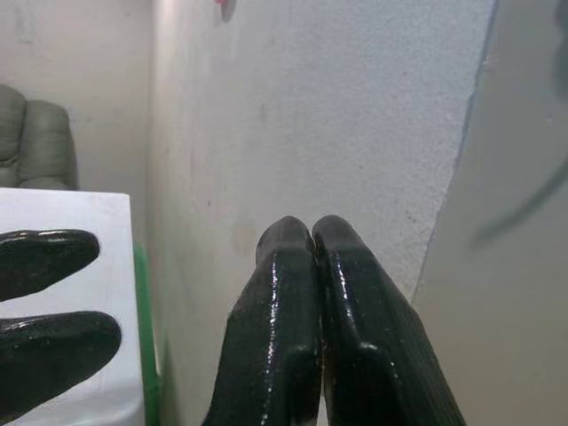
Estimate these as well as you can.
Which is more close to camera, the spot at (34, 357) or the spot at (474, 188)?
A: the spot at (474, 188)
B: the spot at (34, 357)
B

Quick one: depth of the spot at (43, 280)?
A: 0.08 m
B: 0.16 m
B

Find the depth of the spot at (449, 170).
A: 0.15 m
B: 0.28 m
A

